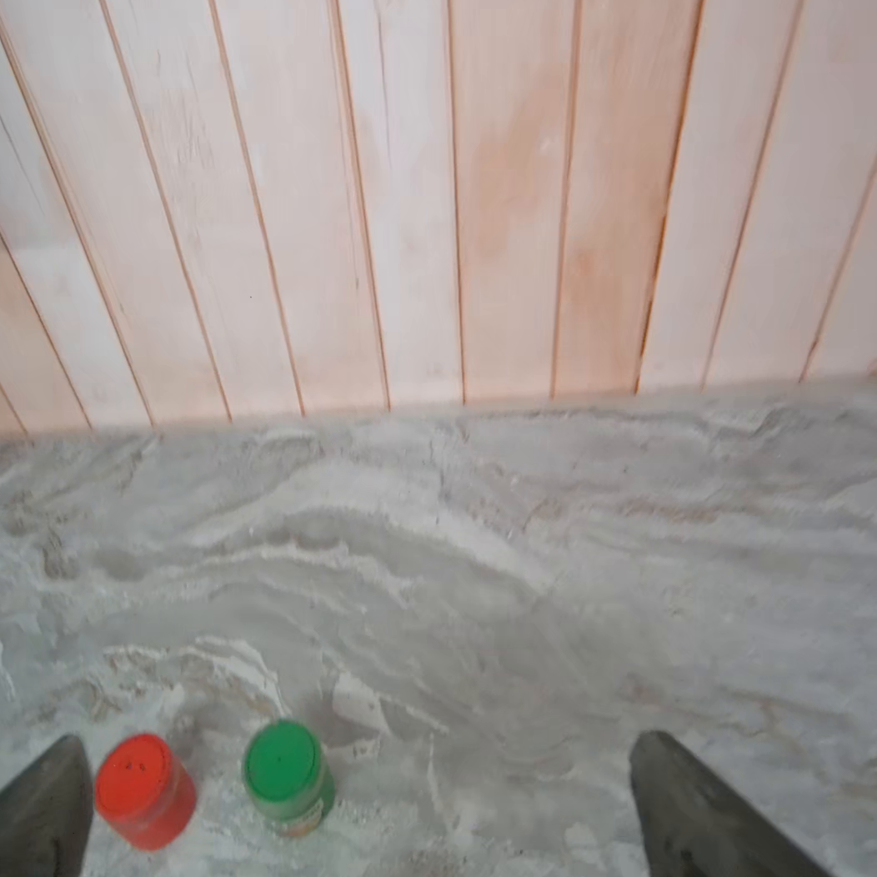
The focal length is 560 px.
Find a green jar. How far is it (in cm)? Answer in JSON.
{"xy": [286, 766], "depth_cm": 23.2}
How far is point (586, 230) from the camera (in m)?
0.380
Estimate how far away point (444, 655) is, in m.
0.293
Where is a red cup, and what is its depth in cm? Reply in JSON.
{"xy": [142, 780], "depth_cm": 23.6}
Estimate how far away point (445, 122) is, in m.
0.357
